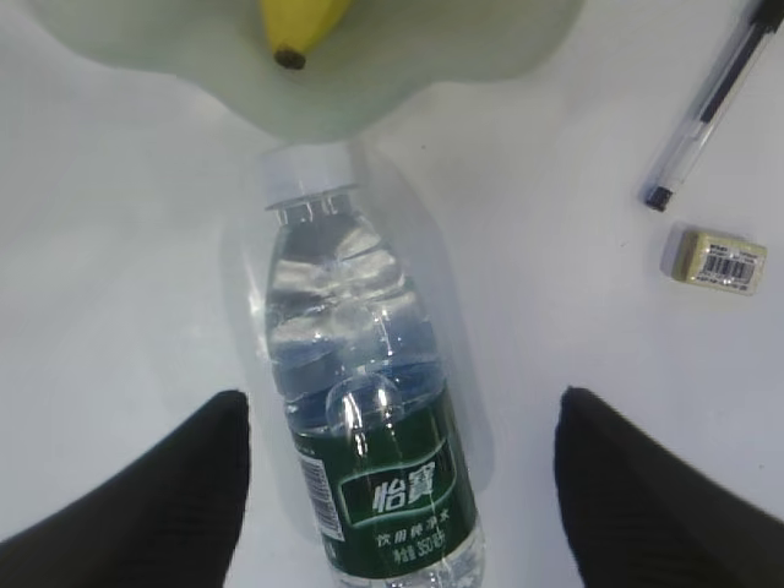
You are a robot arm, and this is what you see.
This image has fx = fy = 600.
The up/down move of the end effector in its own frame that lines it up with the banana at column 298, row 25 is 77 millimeters up.
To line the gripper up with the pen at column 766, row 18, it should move 145 millimeters right and 81 millimeters up.
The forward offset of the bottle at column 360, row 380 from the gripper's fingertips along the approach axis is 70 millimeters.
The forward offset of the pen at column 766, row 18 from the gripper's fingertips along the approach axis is 161 millimeters.
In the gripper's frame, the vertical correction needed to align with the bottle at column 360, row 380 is 30 millimeters down.
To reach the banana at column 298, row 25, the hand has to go left.
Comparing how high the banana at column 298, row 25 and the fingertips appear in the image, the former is higher.
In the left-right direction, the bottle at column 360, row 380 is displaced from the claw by 13 millimeters left.
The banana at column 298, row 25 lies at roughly 191 millimeters from the camera.
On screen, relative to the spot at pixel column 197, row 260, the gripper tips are lower.
